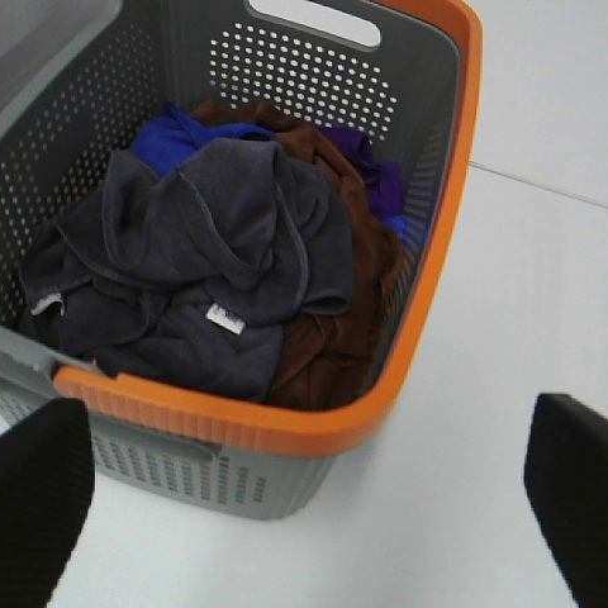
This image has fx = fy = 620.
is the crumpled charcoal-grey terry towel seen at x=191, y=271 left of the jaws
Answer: yes
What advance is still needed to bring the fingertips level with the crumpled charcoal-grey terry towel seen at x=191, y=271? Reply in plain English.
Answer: About 291 mm along the axis.
